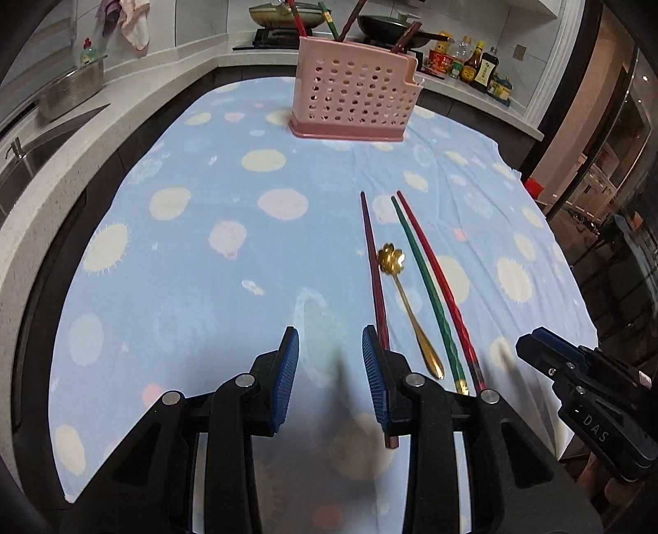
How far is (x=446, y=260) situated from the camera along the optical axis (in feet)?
0.76

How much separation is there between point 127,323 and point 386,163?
1.119 ft

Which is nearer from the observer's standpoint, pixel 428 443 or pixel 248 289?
pixel 428 443

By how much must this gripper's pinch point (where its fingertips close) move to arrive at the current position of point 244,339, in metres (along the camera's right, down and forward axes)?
(-0.058, 0.015, 0.030)

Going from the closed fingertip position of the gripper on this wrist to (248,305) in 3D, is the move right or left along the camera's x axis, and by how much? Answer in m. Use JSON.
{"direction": "left", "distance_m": 0.058}

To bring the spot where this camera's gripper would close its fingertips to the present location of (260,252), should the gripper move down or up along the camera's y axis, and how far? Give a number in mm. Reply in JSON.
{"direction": "up", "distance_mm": 46}

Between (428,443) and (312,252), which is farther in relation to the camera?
(312,252)

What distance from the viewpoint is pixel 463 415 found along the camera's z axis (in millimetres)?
64

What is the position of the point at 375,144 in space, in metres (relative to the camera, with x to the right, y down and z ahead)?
(0.069, -0.182, 0.342)

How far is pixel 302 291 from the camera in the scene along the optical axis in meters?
0.19

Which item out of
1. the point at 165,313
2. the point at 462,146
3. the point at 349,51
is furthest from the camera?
the point at 462,146

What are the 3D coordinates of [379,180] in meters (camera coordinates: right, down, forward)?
(0.061, -0.104, 0.289)

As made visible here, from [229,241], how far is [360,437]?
0.18 m

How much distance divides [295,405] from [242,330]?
6.2cm

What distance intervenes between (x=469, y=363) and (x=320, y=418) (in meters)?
0.13

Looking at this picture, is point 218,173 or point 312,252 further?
point 218,173

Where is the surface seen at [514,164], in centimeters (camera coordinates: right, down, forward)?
(87.2, -48.3, 88.6)

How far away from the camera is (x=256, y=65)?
21.95 inches

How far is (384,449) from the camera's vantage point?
13.1cm

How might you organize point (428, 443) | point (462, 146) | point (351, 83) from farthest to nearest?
point (462, 146)
point (351, 83)
point (428, 443)

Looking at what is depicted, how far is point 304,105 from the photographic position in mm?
287

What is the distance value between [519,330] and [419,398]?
0.695 ft

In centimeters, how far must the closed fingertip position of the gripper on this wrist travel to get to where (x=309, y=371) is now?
4.5

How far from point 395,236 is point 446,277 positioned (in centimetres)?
6.2

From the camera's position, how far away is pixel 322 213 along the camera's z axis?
23.8cm

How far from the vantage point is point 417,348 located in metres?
0.18

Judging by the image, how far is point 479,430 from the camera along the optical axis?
55 millimetres
